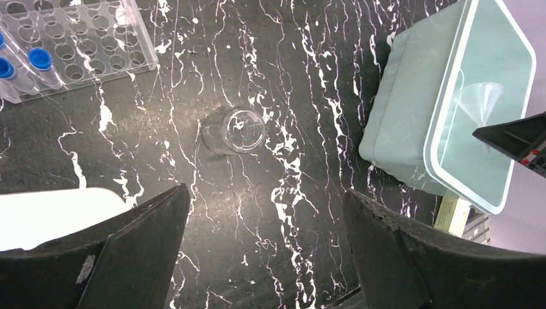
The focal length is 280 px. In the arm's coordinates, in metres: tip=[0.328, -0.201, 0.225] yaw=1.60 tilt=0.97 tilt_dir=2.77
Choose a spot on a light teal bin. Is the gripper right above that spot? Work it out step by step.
Light teal bin: pixel (440, 47)
Going straight down, the gripper lands at: (178, 170)
Offset right in the picture ≈ 0.330 m
Offset up in the picture ≈ 0.168 m
Picture right, in the arm's axes = (cos(yaw), sin(yaw)) = (cos(1.60), sin(1.60)) = (-0.029, 1.000)
Picture up, in the arm's axes = (-sin(yaw), cos(yaw)) = (-1.000, -0.029)
Move = offset right × picture right + offset up × picture up = 0.330 × (-0.029, 1.000) + 0.168 × (-1.000, -0.029) = (-0.178, 0.325) m
Target = tip + move = (0.328, -0.201) + (-0.178, 0.325) = (0.150, 0.124) m
Distance to move = √((-0.178)² + 0.325²) = 0.371 m
Lined up (within 0.02 m)? 0.371 ≥ 0.02, so no
